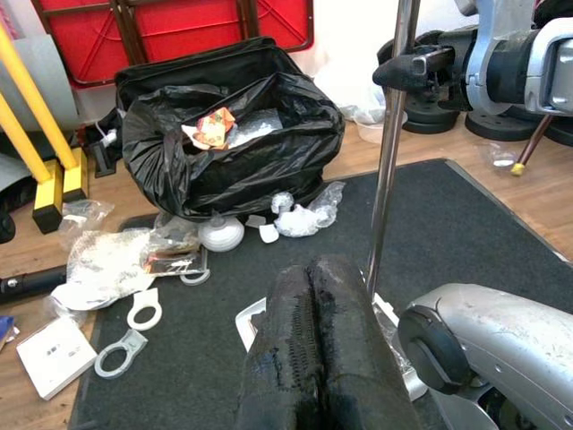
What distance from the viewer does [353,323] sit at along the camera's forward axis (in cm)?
6.8

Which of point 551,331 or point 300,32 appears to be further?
point 300,32

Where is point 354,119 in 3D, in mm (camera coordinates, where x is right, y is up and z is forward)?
(206, 333, 1286)

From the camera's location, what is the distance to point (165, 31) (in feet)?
3.851

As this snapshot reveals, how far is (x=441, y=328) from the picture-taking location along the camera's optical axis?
1.122ft

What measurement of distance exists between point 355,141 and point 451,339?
3.090ft

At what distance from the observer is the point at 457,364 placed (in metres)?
0.331

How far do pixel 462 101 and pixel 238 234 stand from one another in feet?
1.989

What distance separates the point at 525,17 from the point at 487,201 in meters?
0.714

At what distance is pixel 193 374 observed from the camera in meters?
0.609

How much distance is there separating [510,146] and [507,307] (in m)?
0.979

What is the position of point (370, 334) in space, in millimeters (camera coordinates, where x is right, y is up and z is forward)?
(14, -22, 67)

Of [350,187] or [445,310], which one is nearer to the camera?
[445,310]

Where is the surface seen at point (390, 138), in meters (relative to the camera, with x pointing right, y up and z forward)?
(0.107, 0.085, 0.410)

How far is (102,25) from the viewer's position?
110.9 cm

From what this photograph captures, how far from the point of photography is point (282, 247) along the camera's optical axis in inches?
32.60

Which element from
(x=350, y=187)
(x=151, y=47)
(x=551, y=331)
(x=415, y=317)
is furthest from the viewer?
(x=151, y=47)

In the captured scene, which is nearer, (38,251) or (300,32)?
(38,251)

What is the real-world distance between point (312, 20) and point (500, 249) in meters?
1.001

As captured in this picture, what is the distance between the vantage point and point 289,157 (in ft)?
2.779

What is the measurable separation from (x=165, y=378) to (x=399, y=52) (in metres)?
0.600

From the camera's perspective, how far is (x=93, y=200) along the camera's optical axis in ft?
3.270

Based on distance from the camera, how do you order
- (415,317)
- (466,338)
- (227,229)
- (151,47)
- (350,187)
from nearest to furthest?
(466,338) → (415,317) → (227,229) → (350,187) → (151,47)
